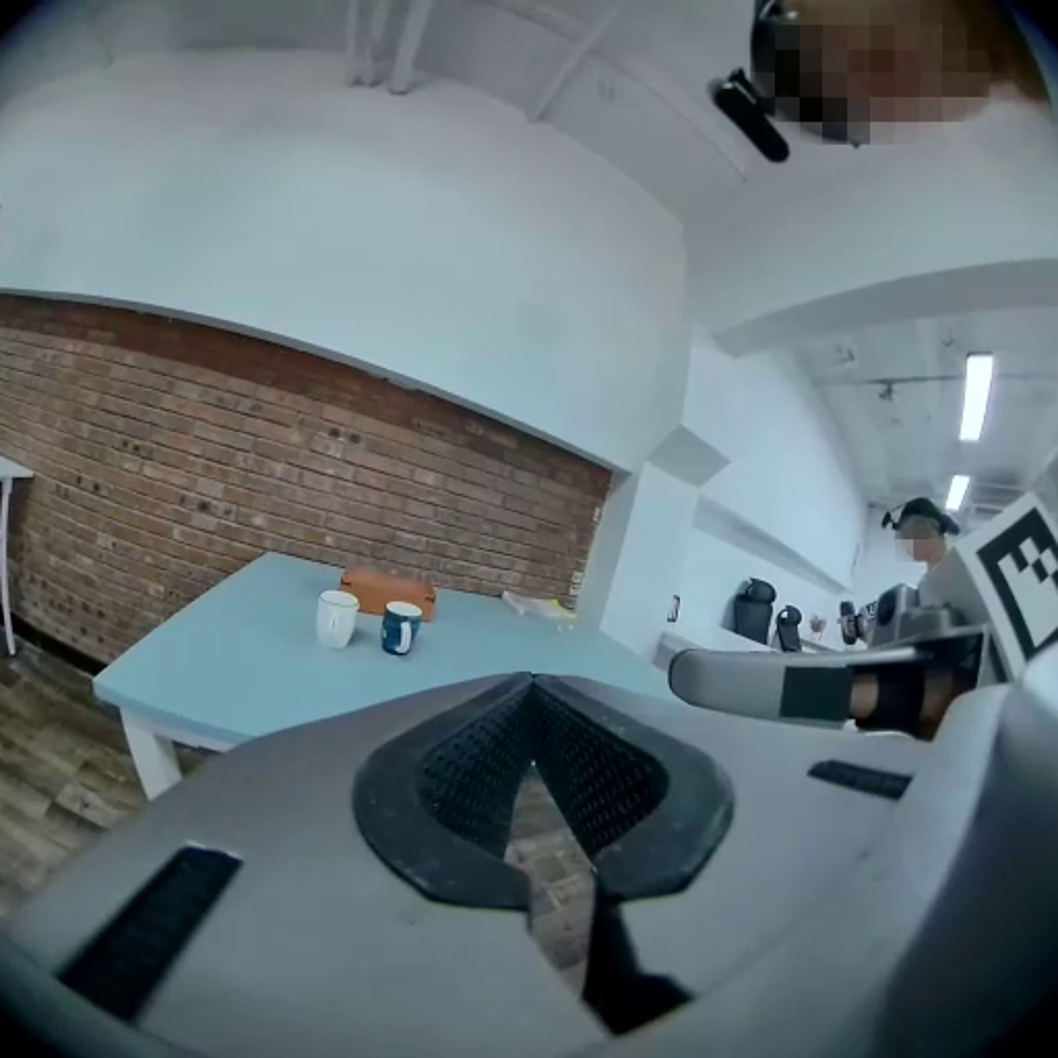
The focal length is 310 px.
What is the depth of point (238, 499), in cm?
81.3
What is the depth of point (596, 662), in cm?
81.1
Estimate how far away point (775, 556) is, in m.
2.16
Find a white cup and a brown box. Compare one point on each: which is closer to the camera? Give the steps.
White cup: at (335, 614), depth ≈ 49.5 cm
Brown box: at (389, 592), depth ≈ 72.3 cm
Comparison: 49.5 < 72.3
Closer to the camera: white cup
